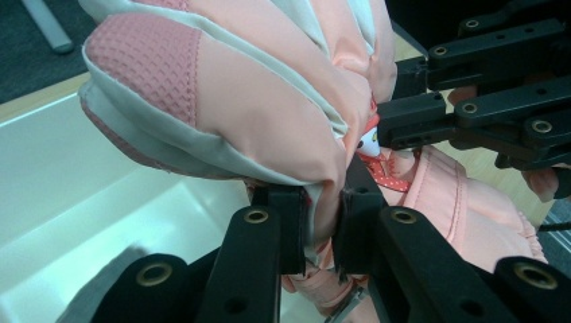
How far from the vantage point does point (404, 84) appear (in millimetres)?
137

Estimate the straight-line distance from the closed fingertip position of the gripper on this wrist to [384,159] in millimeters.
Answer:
31

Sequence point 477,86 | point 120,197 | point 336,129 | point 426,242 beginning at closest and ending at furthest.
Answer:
1. point 426,242
2. point 336,129
3. point 477,86
4. point 120,197

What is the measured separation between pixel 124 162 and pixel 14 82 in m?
1.10

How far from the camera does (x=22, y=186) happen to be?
10.41 inches

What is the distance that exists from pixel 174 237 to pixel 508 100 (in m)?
0.33

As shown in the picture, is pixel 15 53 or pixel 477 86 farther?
pixel 15 53

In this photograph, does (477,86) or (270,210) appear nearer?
(270,210)

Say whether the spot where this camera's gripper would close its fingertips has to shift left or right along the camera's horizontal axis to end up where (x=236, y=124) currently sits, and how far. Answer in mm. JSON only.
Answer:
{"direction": "left", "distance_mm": 23}

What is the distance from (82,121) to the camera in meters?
0.26

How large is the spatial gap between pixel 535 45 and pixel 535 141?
5.3 cm

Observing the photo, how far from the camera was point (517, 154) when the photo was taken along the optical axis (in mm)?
106

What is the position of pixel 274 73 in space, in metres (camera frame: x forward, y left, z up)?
(0.077, 0.003, 0.023)

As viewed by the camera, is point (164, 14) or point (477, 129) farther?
point (477, 129)

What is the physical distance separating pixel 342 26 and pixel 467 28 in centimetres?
8.5

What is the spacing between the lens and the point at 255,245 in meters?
0.06

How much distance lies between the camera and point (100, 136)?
291 millimetres

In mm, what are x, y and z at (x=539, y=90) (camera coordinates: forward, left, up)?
(104, -92, 25)

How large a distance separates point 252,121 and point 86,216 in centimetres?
33.5

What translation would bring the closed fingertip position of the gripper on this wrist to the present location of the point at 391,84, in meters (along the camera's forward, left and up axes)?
(0.002, -0.032, 0.037)

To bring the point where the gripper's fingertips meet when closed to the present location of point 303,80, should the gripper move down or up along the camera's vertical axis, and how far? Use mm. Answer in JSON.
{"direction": "up", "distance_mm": 29}

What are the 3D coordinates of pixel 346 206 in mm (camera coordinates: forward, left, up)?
(79, -17, -12)

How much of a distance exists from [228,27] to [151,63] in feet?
0.07

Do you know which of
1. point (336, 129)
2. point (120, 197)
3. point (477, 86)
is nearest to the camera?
point (336, 129)

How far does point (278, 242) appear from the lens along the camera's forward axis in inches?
2.52

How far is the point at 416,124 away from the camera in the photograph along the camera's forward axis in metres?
0.12

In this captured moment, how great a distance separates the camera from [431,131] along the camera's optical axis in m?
0.12
